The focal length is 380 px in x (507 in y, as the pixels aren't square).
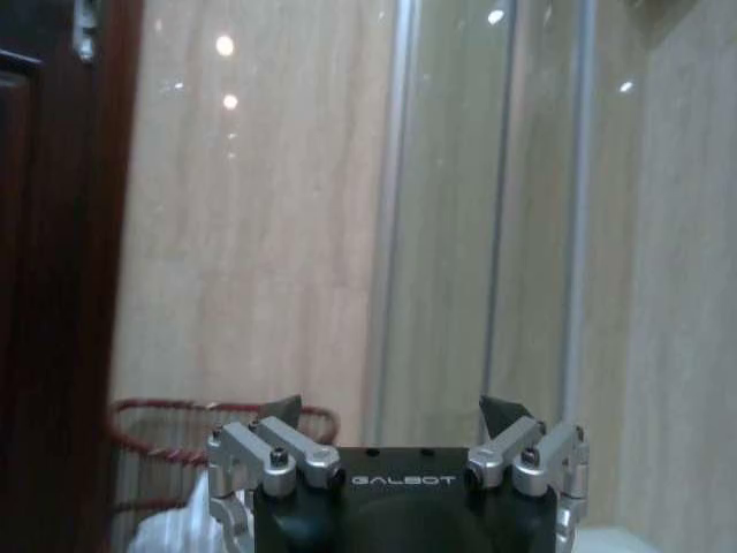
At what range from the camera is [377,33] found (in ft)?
2.73

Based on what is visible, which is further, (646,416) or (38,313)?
(646,416)

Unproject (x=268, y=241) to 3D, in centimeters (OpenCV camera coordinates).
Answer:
(-20.8, -6.0, 75.1)

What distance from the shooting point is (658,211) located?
1.08 m

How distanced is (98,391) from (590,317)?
1.15 m

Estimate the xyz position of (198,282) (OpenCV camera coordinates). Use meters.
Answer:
(-0.330, 0.002, 0.708)

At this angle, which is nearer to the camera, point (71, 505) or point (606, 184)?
point (71, 505)

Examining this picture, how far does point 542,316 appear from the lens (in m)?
0.99

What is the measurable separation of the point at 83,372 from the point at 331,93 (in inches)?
23.68

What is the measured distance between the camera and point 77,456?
2.053 ft

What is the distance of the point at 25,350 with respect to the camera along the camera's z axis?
2.314 feet

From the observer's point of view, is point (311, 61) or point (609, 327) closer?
point (311, 61)

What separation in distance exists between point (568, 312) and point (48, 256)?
47.16 inches

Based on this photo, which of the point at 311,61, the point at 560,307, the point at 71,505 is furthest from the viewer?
the point at 560,307

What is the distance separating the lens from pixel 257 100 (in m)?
0.75

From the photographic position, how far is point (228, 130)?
2.393 feet

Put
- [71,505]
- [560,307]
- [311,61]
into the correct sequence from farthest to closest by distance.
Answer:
[560,307] → [311,61] → [71,505]

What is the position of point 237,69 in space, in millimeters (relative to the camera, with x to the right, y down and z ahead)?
(-266, -312, 736)

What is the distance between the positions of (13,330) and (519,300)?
1.09 meters

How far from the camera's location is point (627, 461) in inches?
41.67

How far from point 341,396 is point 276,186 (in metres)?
0.35

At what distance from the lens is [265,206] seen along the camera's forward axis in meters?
0.75

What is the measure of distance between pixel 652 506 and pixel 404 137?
978 millimetres
